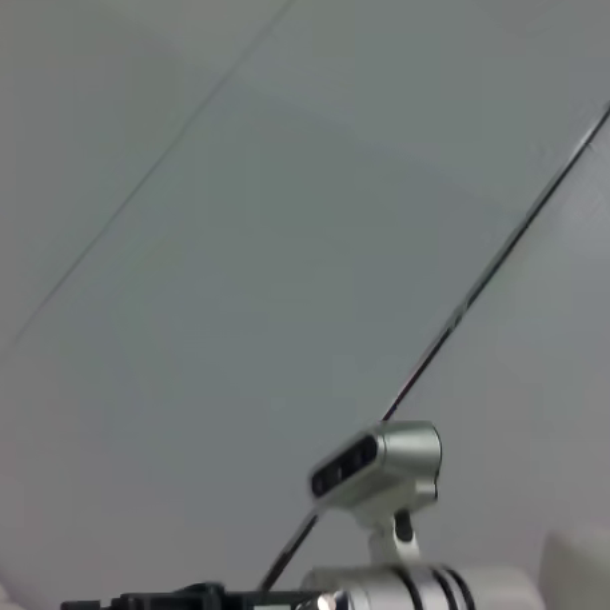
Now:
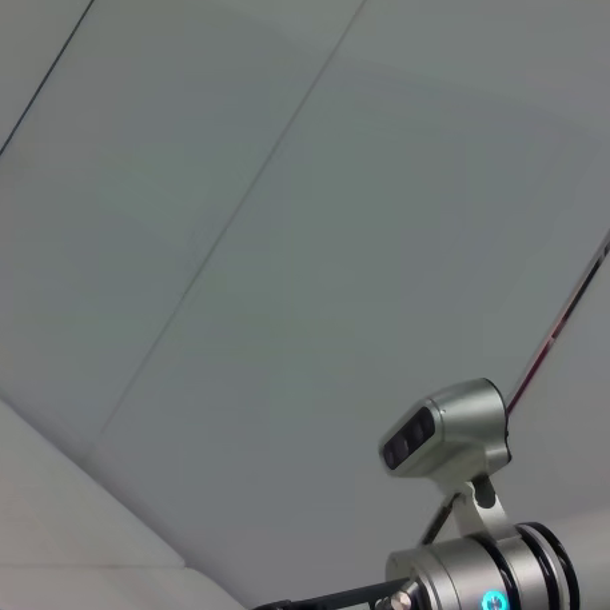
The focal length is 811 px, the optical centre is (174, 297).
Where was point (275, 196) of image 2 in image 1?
[152, 214]
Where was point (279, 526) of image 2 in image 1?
[114, 562]
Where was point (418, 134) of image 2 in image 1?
[301, 169]
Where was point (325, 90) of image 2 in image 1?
[214, 112]
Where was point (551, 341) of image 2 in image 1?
[408, 391]
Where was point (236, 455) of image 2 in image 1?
[78, 482]
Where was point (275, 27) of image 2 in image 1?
[172, 42]
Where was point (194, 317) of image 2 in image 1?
[51, 329]
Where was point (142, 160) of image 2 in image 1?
[16, 158]
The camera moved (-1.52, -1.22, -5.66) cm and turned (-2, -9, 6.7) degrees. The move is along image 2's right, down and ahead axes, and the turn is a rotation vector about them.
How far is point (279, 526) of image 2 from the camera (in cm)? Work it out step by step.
Match in image 1: (114, 562)
Lens distortion: small
Without the rotation = (114, 562) rotated by (2, 9, -6.7) degrees = (271, 530)
Shift in x = 271 - 279 = -8 px, too small to triangulate
Depth by eye ≈ 88.4 cm
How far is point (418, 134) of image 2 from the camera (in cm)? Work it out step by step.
Match in image 1: (301, 169)
Lens distortion: small
Without the rotation = (301, 169) rotated by (2, 9, -6.7) degrees = (418, 112)
Shift in y = 112 - 134 = -22 px
Pixels from centre = 112 - 297 = -185 px
Depth = (focal length × move down - pixels from centre × move ahead) / shift = (811 × (-1.22) - (-185) × (-5.66)) / (-22) = (-989.42 - 1047.1) / (-22) = -2036.52 / (-22) = 92.6 cm
